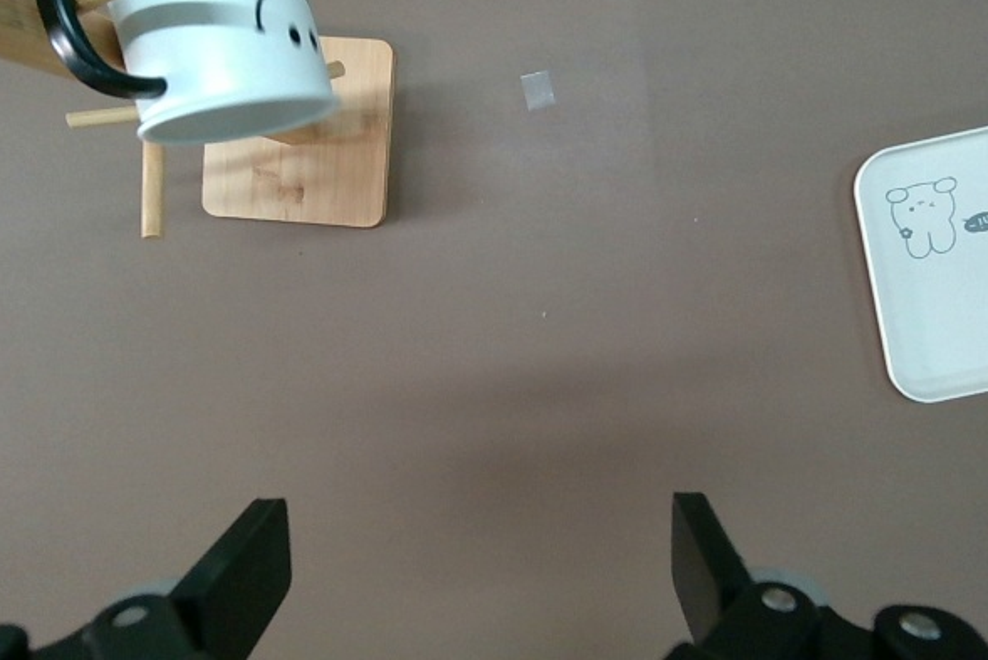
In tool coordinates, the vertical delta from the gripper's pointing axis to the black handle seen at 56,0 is 15 cm up.
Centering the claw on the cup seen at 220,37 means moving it 12 cm to the left and 15 cm up.
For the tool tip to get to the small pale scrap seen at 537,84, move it 2 cm to the right, 18 cm up and 41 cm forward.
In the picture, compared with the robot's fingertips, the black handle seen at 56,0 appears higher.
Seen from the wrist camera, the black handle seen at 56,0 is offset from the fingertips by 15 cm to the left.
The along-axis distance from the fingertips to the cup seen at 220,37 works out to 11 cm.
